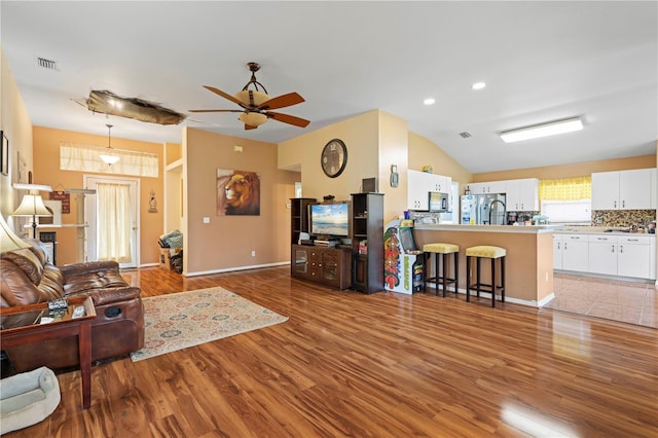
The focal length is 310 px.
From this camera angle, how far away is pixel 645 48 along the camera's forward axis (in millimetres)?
3215

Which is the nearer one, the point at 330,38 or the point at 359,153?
the point at 330,38

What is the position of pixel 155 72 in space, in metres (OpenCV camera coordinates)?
(-2.10, -1.78, 3.72)

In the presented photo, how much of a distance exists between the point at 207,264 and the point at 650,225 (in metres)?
8.51

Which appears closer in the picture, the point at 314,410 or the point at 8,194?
the point at 314,410

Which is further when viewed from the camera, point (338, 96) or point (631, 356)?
point (338, 96)

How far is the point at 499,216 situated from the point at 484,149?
1828 mm

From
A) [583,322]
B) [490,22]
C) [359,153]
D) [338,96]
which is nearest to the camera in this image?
[490,22]

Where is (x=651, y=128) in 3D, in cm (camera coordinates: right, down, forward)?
(555, -157, 527)

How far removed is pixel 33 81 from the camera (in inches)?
157

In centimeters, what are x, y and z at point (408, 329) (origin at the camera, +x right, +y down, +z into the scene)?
(85, 118, 327)

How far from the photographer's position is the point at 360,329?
10.8 feet

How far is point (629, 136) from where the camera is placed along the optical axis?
554cm

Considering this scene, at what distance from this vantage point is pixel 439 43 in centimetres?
311

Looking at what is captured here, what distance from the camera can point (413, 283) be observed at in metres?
4.86

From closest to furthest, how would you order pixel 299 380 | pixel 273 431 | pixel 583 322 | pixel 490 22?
1. pixel 273 431
2. pixel 299 380
3. pixel 490 22
4. pixel 583 322

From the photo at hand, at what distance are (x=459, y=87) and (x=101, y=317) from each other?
4.80 meters

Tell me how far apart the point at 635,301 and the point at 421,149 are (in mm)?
4254

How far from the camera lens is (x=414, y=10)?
2.60m

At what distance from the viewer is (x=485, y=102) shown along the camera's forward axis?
473cm

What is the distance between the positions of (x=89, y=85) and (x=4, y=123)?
43.3 inches

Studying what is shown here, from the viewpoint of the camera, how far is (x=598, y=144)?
598cm

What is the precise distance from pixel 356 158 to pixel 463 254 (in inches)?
93.4
